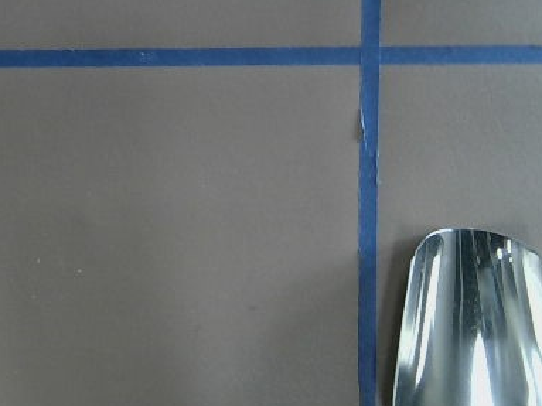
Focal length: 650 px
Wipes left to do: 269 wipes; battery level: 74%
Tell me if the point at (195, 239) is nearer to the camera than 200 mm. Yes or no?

No

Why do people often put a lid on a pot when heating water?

A lid keeps the heat in, so the water boils faster.

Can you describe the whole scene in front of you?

I see a mostly bare, dull grey surface with two strips of blue tape crossing near the top right. A shiny, curved metal piece comes in at the bottom right corner; it may be part of my gripper or a tool. The rest of the surface is empty apart from a few small specks.

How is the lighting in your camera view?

The lighting is fairly dim and soft, with bright reflections on the metal.

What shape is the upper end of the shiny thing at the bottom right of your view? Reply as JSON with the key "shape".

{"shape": "rounded"}

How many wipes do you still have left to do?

269 wipes

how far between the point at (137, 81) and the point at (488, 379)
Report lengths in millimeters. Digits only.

249

